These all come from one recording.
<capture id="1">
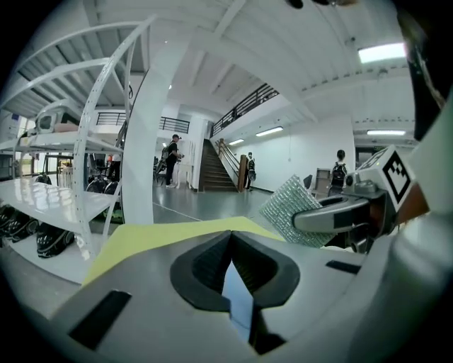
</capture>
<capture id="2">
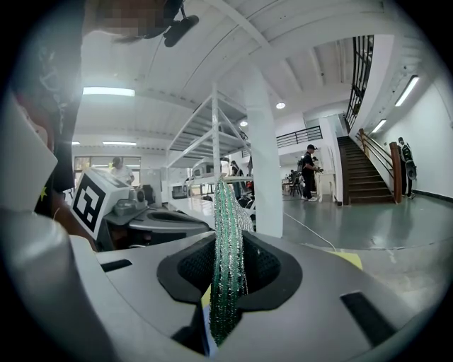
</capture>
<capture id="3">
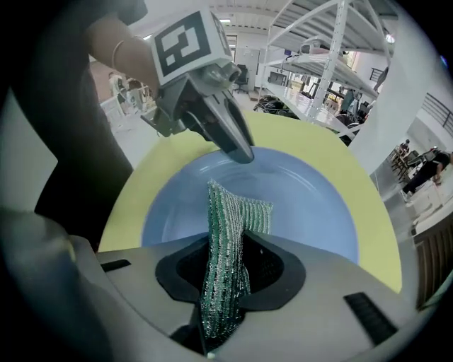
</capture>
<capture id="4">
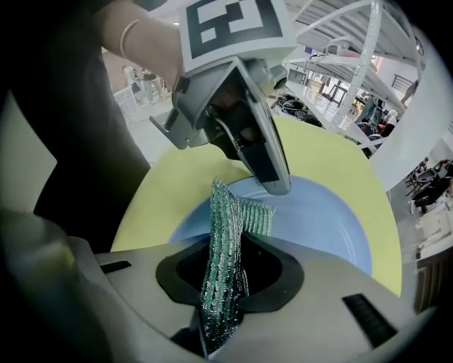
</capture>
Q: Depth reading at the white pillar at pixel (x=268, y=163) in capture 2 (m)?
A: 1.06 m
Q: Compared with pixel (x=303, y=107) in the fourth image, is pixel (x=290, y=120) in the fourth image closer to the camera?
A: yes
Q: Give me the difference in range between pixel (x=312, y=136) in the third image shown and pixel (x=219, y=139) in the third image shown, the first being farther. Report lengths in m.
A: 0.17 m
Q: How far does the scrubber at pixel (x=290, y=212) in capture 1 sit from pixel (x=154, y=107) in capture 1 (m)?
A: 1.17 m
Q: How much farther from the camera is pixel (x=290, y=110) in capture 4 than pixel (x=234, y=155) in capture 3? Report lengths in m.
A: 1.24 m
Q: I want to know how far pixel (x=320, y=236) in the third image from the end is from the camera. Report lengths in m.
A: 0.97 m
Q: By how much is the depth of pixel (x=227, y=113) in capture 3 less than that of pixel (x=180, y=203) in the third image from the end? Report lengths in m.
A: 1.92 m
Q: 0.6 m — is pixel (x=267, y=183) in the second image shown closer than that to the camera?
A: no
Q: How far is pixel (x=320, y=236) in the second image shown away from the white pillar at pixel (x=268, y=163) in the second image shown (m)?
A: 1.10 m
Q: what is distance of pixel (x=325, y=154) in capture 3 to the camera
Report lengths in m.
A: 0.24 m
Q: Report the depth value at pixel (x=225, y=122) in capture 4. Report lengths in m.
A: 0.08 m
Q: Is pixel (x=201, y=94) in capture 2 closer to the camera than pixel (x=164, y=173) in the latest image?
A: no
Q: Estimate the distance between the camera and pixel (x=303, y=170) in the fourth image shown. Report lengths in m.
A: 0.19 m
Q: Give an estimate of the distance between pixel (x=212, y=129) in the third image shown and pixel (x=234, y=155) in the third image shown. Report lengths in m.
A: 0.04 m
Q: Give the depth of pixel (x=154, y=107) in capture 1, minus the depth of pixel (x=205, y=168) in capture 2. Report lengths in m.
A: -0.42 m
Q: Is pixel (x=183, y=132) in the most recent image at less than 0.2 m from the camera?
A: yes
